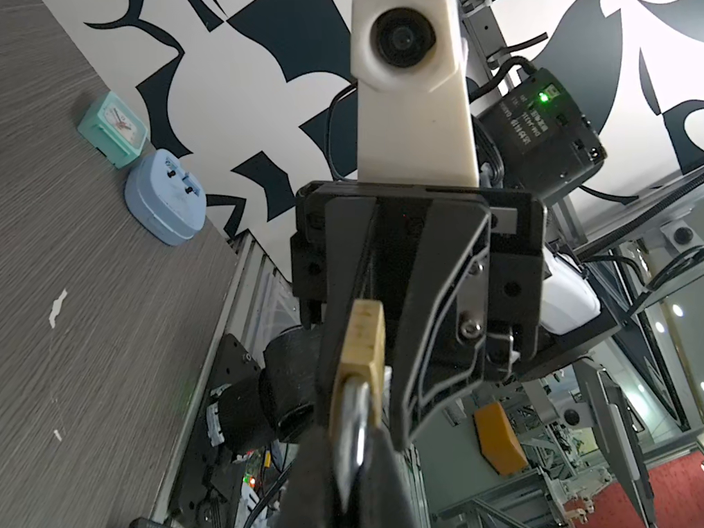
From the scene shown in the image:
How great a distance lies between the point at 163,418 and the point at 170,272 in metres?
0.154

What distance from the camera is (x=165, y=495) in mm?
401

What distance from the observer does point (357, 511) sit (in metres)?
0.081

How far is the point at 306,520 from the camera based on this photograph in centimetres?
7.4

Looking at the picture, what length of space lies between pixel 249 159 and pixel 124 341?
33.4cm

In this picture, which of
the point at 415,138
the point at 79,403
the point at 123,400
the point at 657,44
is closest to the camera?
the point at 415,138

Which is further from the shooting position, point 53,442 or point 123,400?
point 123,400

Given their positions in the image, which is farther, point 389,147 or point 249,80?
point 249,80

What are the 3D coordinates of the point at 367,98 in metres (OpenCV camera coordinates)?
(0.006, -0.058, 0.168)

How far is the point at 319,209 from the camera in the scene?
183mm

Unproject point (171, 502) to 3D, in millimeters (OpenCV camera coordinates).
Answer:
(-147, 177, 401)

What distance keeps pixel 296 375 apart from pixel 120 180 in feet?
0.937

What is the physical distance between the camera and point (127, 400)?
0.401 metres

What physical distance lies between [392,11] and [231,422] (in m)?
0.403

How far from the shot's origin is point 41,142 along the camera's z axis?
0.416 meters

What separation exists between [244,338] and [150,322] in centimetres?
16.0

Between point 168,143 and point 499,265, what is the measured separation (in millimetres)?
601

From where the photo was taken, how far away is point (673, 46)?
0.615 meters

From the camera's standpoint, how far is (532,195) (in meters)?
0.178

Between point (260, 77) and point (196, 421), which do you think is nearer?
point (196, 421)

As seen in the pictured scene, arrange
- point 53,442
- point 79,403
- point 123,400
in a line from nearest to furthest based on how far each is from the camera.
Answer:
point 53,442 < point 79,403 < point 123,400

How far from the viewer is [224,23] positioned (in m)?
0.577

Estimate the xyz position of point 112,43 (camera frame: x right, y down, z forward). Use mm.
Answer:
(-323, -278, 582)
